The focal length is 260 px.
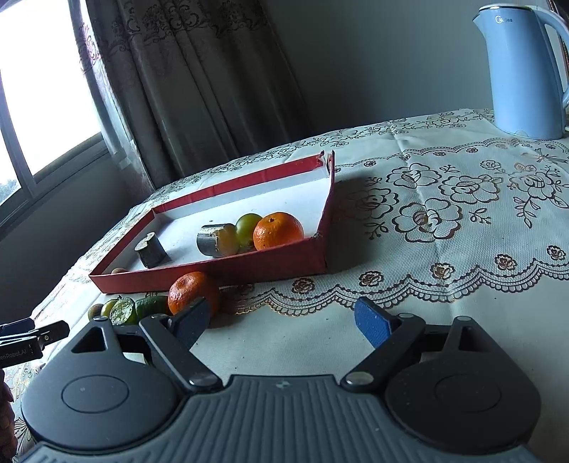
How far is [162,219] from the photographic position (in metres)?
0.440

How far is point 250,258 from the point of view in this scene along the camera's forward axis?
0.204 meters

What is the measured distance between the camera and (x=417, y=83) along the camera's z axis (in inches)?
33.36

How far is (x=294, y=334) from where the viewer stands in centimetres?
16.6

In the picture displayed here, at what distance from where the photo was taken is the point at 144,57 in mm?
637

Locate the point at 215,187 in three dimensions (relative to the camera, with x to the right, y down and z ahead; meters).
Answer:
(-0.101, -0.076, 0.394)

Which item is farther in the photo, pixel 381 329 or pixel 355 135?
pixel 355 135

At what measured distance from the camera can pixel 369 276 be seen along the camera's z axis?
0.599ft

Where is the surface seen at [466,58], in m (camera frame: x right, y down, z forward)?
(0.698, -0.673, 0.648)

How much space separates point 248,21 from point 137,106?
0.733 m

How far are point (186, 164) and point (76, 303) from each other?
2.031 feet

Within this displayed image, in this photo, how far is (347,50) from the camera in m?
0.932

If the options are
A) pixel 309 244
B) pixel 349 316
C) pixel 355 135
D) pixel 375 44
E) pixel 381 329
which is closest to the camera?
pixel 381 329

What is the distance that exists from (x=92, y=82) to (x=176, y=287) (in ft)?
3.085

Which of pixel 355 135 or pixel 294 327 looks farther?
pixel 355 135

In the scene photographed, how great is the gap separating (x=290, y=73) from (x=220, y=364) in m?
1.328

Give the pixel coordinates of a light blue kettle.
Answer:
(523, 71)

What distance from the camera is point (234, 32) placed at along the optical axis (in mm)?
928
